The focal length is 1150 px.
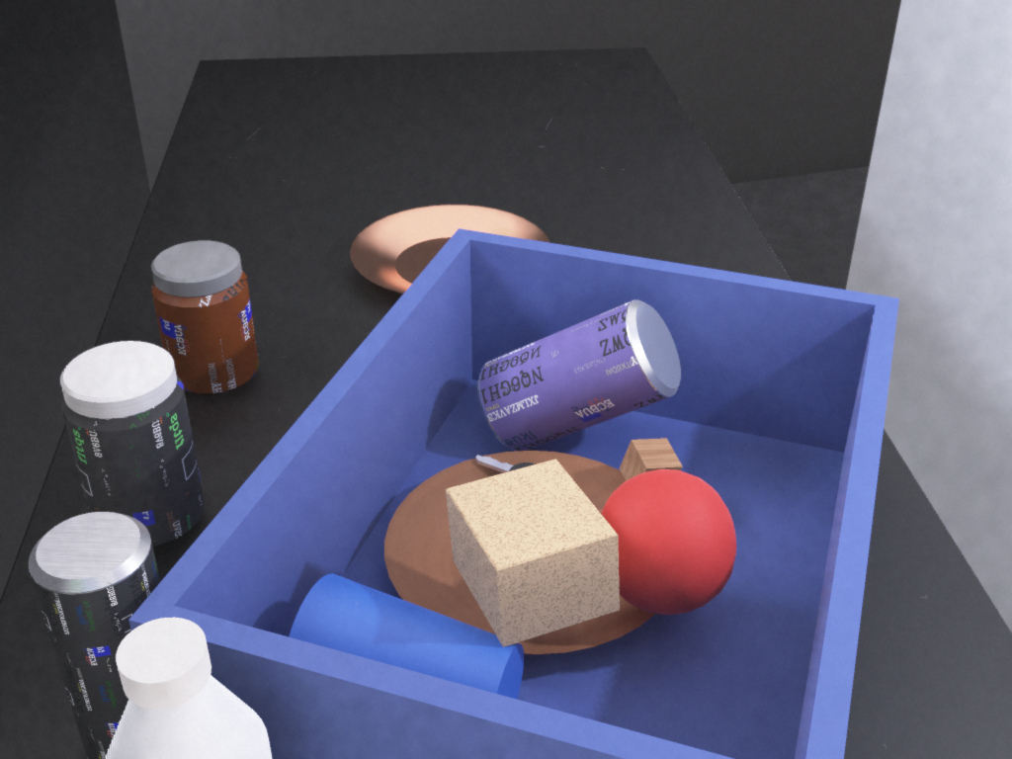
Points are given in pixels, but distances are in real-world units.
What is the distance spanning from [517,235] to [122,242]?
0.603 meters

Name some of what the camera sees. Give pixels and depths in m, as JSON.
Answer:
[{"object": "can", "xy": [579, 377], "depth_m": 0.724}, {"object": "jar", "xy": [133, 437], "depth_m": 0.660}]

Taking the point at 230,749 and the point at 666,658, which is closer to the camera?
the point at 230,749

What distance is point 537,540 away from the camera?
555mm

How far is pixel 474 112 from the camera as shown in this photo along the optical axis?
52.23 inches

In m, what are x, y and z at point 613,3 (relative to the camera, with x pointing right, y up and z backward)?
(0.278, 0.974, -2.978)

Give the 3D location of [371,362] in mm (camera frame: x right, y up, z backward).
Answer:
(-78, 10, -669)

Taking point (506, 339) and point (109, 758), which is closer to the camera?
point (109, 758)

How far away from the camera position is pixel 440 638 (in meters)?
0.561

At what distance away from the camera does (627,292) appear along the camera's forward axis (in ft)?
2.556

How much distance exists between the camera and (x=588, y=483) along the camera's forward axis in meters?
0.739

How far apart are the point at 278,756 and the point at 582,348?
31.8 cm

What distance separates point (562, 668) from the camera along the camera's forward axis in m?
0.629

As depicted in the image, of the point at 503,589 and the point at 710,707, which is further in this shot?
the point at 710,707

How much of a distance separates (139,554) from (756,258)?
0.673m

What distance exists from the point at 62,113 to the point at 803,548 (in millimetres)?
881

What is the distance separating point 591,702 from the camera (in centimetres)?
61.0

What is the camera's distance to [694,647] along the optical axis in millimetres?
642
